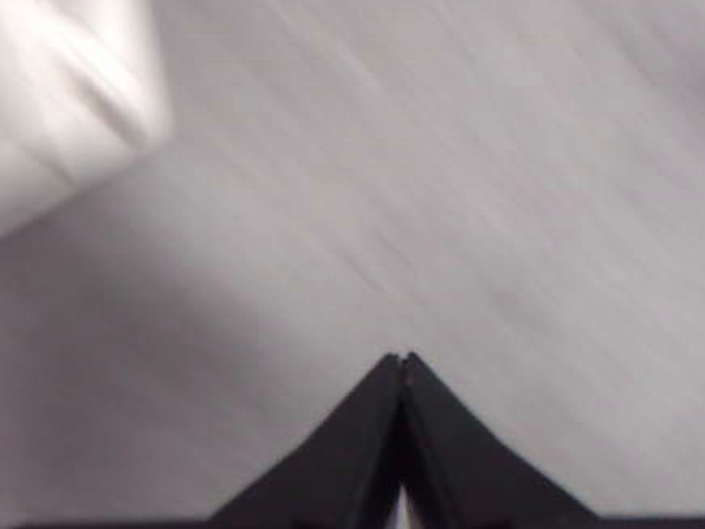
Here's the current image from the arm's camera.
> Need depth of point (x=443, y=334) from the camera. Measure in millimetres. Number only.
408
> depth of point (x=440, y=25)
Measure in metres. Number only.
0.505
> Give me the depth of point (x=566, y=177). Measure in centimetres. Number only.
46.7
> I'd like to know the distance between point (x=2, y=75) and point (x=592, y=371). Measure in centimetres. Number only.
33.0
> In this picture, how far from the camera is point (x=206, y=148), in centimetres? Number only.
43.4
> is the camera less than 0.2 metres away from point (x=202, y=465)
No.
